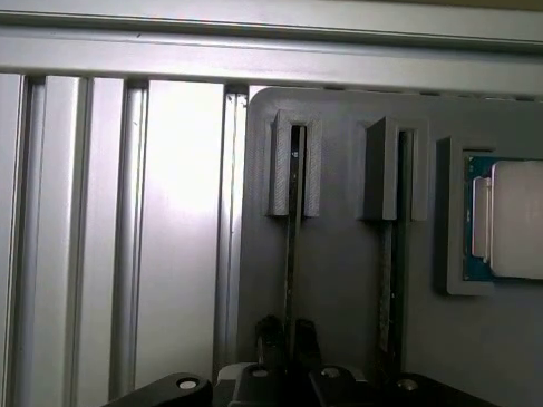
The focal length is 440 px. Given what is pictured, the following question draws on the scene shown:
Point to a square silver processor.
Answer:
(539, 220)

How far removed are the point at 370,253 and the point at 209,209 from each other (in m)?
0.065

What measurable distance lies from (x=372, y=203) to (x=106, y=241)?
10.2cm

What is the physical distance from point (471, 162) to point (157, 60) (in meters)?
0.126

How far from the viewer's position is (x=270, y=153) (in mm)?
164

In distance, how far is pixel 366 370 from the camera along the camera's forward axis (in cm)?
16.8

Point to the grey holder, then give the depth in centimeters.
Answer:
(339, 278), 16.9 centimeters

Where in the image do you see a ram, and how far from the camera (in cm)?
(290, 245), 16.4 cm

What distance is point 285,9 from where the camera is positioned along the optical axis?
0.176m

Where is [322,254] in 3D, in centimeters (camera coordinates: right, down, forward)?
(1.9, 2.0, 16.9)

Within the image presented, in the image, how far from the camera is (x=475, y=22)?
18.4 cm

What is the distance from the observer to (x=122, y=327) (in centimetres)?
16.8

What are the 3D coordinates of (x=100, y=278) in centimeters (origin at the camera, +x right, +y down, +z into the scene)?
(-6.6, 2.9, 16.6)

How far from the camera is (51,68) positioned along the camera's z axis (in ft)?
0.547

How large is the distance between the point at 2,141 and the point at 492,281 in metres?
0.192

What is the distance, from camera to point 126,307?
16.9 cm

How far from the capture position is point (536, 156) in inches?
6.93
